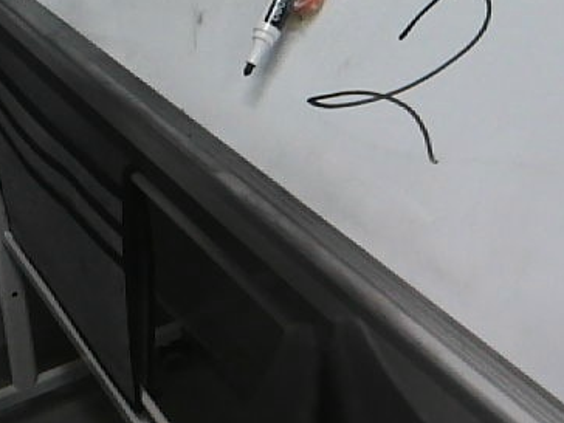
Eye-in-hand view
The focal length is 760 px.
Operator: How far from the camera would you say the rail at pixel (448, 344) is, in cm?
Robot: 31.1
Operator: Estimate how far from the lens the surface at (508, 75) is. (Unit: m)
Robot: 0.345
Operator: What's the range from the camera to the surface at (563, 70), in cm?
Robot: 32.9
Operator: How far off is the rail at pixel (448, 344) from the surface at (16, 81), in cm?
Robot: 64.1
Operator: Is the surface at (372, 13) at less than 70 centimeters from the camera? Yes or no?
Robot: Yes
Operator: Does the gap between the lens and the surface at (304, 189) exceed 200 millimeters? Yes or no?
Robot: Yes
